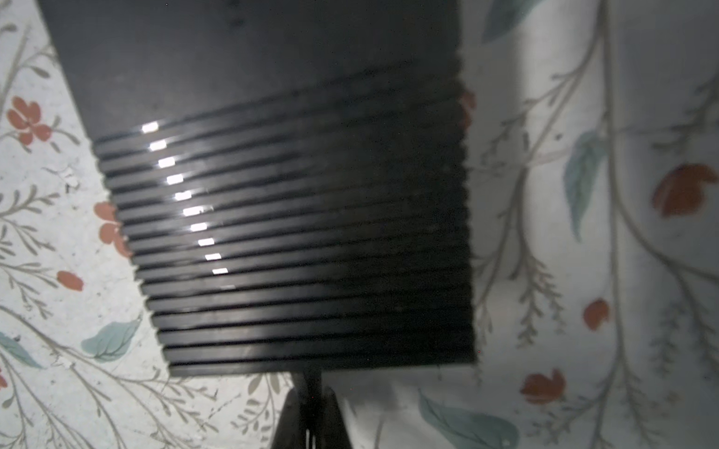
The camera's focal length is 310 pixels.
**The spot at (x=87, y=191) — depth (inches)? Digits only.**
3.2

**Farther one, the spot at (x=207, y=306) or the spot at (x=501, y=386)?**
spot at (x=501, y=386)

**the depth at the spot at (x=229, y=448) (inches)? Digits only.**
4.4

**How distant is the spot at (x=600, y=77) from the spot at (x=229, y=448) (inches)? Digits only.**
5.9

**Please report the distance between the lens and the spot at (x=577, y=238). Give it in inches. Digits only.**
3.3

